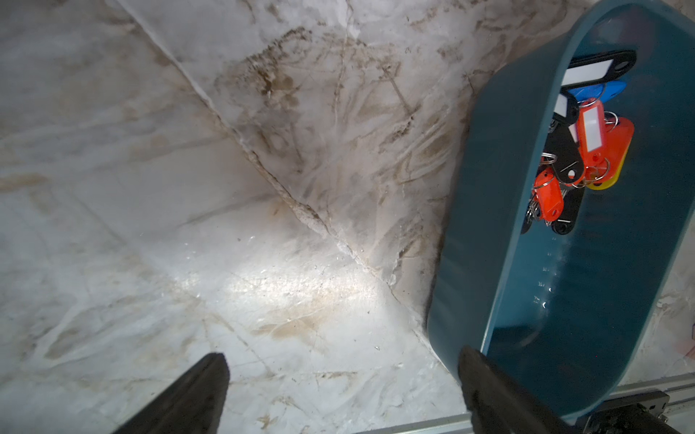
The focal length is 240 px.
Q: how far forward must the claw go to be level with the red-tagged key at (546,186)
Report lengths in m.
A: Still 0.128 metres.
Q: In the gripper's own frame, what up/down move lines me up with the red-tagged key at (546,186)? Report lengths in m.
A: You'd move 0.025 metres up.
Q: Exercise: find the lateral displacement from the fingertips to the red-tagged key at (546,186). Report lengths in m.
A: Close to 0.165 metres right.
